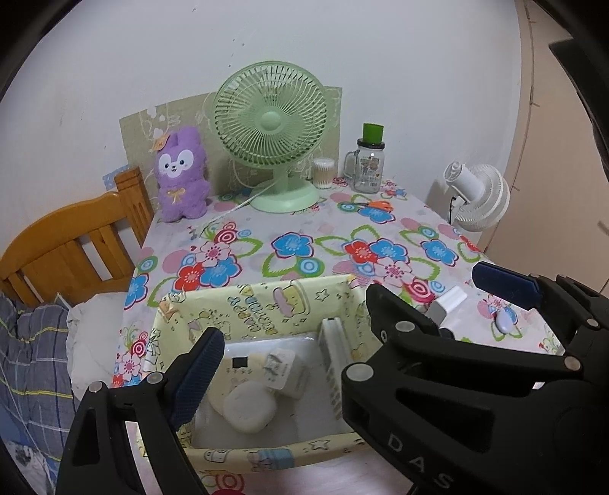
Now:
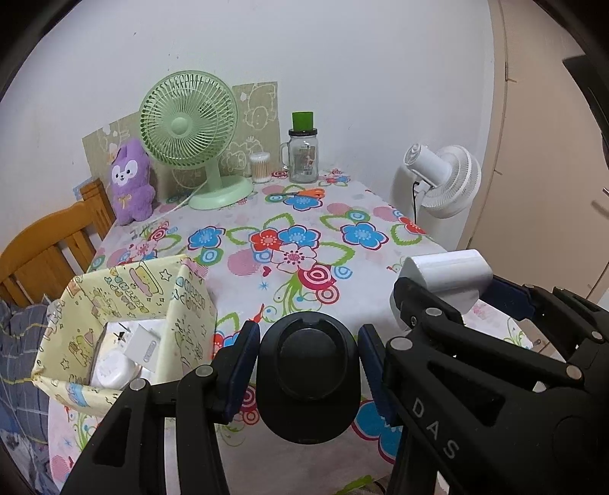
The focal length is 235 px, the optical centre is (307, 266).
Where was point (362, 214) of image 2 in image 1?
[432, 231]
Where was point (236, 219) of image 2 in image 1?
[319, 226]
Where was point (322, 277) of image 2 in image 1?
[424, 291]
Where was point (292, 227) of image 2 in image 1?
[379, 240]
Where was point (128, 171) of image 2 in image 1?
[181, 162]
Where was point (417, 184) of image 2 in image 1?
[454, 199]
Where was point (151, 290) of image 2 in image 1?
[294, 311]
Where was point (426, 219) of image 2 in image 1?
hidden
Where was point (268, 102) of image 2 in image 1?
[332, 108]
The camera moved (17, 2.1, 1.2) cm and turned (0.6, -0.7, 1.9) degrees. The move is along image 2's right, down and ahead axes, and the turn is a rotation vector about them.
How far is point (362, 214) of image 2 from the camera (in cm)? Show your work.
Match in image 1: (432, 231)
Lens distortion: too large to triangulate
Estimated depth: about 45.1 cm
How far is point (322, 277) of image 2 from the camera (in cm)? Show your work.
Match in image 1: (424, 291)
Lens distortion: too large to triangulate
Estimated depth: about 32.4 cm
